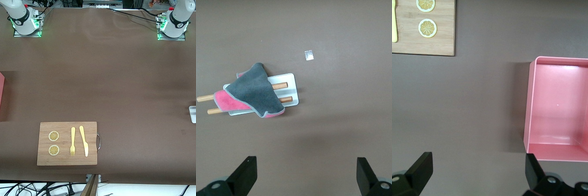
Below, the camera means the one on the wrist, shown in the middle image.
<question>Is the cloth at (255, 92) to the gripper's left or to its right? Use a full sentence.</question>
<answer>Aligning the TCP with the cloth at (255, 92) requires a shift to the left.</answer>
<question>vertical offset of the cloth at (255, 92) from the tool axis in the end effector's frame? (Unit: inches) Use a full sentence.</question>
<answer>Aligning the fingers with the cloth at (255, 92), as seen in the wrist camera, takes a vertical move of 1.9 inches up.</answer>
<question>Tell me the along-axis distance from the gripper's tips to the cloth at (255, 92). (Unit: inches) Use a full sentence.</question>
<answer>In the gripper's forward direction, the gap from the tips to the cloth at (255, 92) measures 10.6 inches.</answer>
